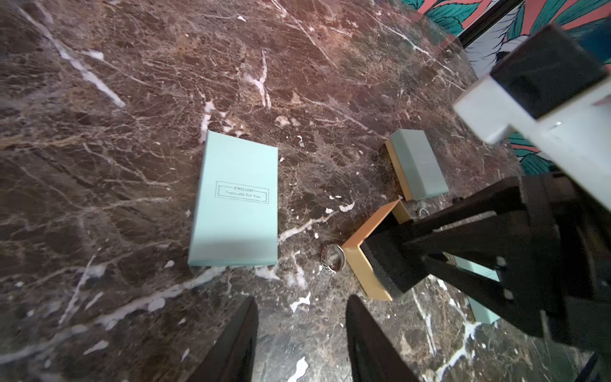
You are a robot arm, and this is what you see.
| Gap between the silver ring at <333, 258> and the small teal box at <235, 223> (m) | 0.056 meters |
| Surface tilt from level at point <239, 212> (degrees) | 1 deg |
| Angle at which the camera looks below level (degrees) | 55 deg |
